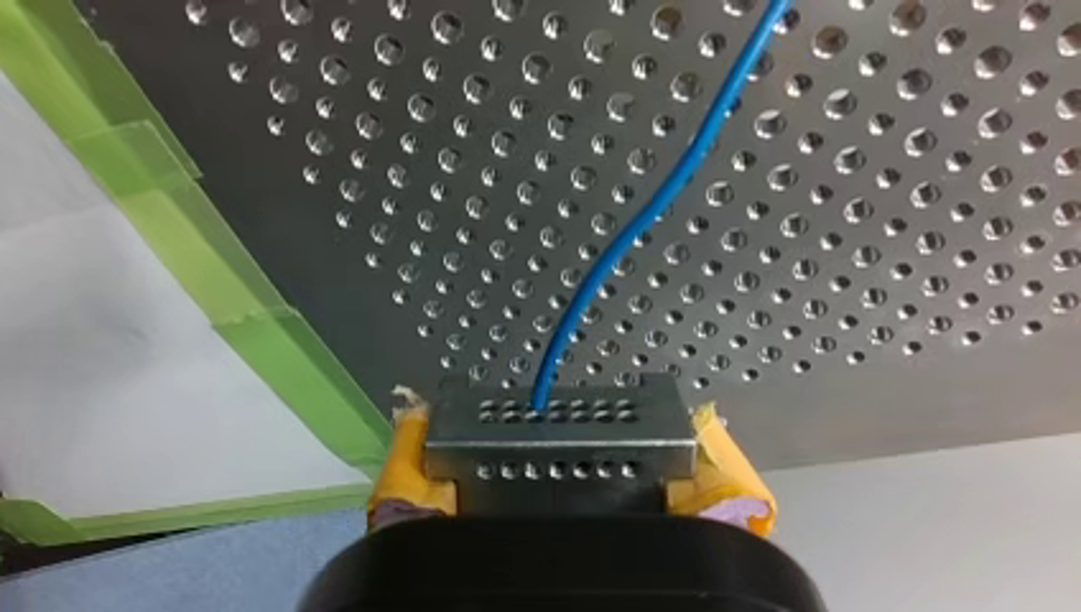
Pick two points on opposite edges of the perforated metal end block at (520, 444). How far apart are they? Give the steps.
True size ~ 4.0 cm
Edges: (426, 446), (694, 442)
Apparent size = sqrt((694 - 426)**2 + (446 - 442)**2) = 268 px
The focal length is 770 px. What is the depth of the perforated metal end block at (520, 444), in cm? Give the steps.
Depth = focal length * true size / apparent size = 770 * 4.0 / 268 = 11.5 cm
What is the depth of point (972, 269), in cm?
26.4
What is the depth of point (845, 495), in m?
0.468
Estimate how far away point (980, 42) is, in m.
0.210
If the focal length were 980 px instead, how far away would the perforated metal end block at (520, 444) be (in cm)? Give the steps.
Depth = focal length * true size / apparent size = 980 * 4.0 / 268 = 14.6 cm
